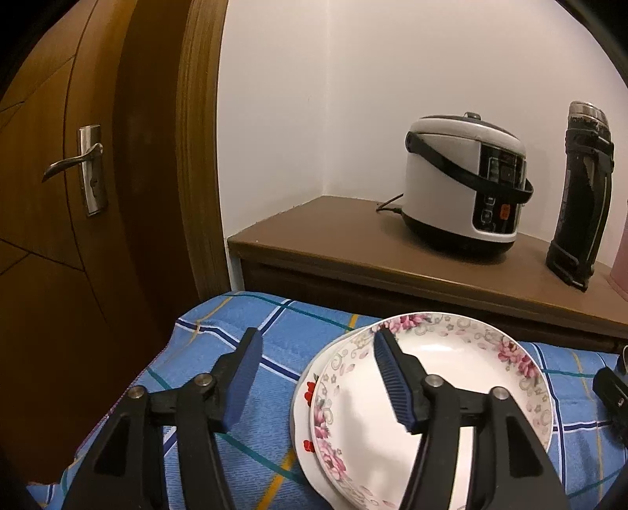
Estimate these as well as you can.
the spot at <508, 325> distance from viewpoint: 23.3 centimetres
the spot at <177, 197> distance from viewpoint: 24.4 centimetres
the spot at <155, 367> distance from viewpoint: 18.6 centimetres
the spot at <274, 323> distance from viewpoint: 24.4 centimetres
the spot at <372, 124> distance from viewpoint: 54.1 centimetres
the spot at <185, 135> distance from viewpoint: 21.8 centimetres
